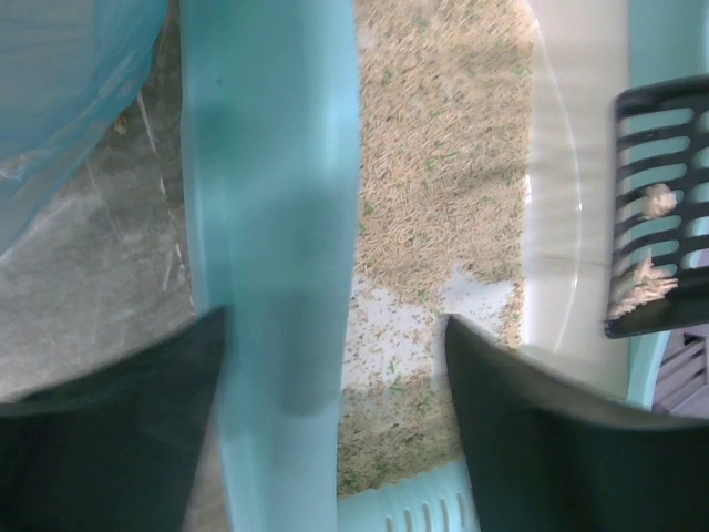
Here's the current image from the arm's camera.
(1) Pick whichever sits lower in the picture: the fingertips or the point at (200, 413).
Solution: the point at (200, 413)
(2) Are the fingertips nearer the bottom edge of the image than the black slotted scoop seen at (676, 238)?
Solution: yes
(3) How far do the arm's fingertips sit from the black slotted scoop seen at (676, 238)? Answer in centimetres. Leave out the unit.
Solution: 14.9
